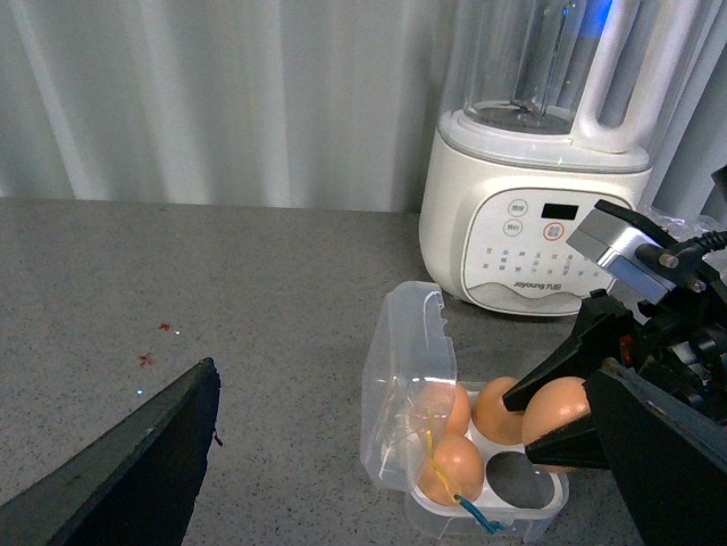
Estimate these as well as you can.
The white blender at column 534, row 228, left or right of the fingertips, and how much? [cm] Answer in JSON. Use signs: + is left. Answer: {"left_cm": -14.8}
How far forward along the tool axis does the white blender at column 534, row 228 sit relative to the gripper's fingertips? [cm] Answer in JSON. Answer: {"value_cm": 30.4}
